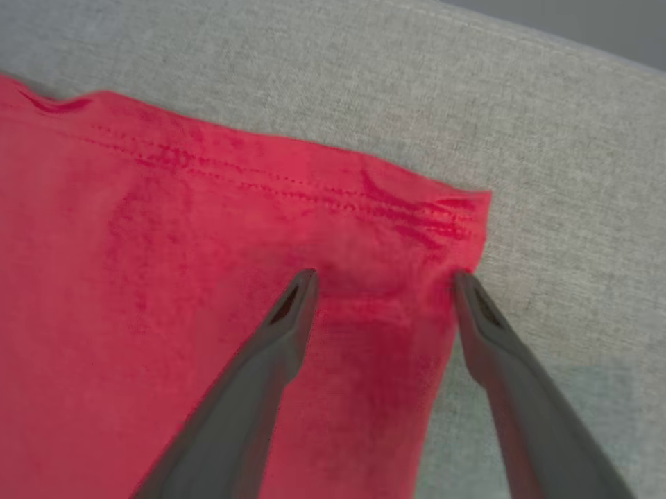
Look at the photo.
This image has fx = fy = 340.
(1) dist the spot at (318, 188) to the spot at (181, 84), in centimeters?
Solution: 6.2cm
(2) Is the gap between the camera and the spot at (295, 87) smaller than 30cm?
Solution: yes
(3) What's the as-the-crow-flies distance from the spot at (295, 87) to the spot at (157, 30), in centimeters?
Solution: 5.6cm
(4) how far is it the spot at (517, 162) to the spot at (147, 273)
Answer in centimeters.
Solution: 12.7cm
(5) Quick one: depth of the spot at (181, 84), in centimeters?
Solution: 12.4cm
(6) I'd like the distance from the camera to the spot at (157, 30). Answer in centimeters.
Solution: 12.7cm
